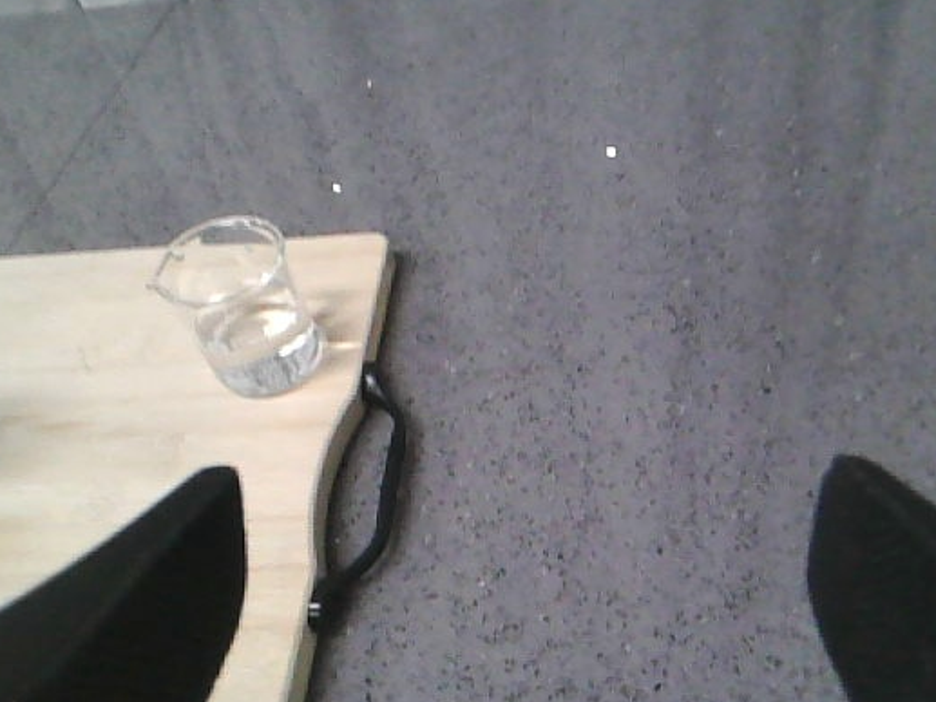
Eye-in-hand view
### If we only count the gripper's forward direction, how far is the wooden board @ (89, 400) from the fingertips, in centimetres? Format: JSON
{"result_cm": 23.8}

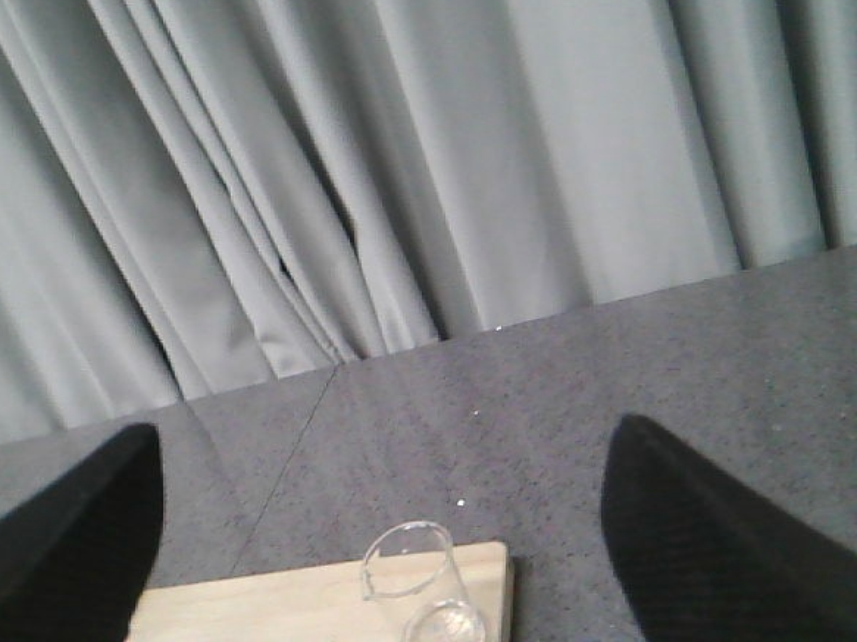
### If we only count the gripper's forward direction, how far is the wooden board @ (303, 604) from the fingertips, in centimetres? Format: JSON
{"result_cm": 25.3}

